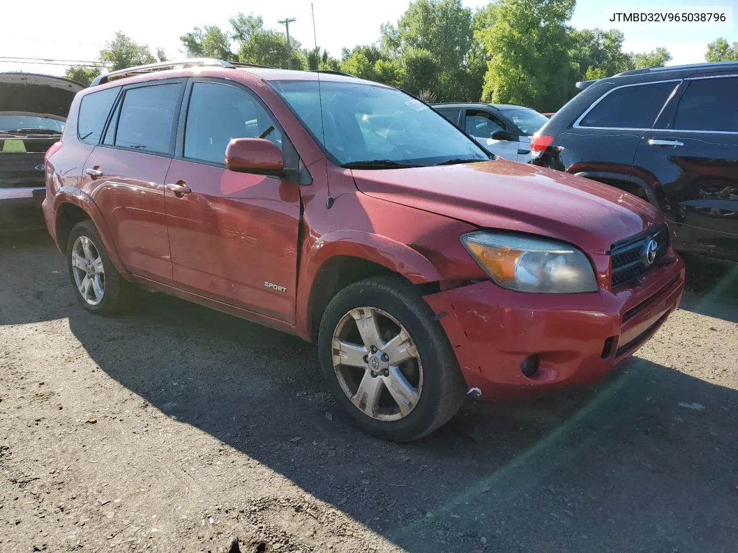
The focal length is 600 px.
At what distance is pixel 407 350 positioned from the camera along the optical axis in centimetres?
272

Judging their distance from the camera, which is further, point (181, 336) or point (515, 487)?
point (181, 336)

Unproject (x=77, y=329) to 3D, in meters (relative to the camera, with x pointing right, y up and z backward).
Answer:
(-2.21, -0.40, -4.54)

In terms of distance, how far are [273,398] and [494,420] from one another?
1232mm

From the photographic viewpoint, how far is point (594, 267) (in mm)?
2549

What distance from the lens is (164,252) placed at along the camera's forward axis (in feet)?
12.8

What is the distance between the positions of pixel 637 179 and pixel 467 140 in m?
1.89

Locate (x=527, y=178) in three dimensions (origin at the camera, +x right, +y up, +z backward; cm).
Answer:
(85, 53, -322)

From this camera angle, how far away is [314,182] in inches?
121

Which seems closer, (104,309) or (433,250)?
(433,250)

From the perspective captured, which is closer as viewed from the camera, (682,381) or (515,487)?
(515,487)

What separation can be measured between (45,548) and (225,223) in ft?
5.88

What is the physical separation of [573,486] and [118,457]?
2.07 m

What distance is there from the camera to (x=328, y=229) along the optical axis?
292 centimetres

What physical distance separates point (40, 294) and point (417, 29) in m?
80.2

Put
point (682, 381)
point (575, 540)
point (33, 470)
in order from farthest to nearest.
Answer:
1. point (682, 381)
2. point (33, 470)
3. point (575, 540)

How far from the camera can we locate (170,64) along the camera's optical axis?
4.45m

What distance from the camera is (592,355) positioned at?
2.50 meters

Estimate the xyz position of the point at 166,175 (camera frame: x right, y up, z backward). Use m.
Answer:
(-1.29, 0.64, -3.80)

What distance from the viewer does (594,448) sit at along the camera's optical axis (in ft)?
9.37

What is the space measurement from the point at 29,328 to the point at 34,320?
0.18 meters

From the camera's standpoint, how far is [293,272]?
3.13 m

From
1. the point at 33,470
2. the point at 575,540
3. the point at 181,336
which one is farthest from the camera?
the point at 181,336
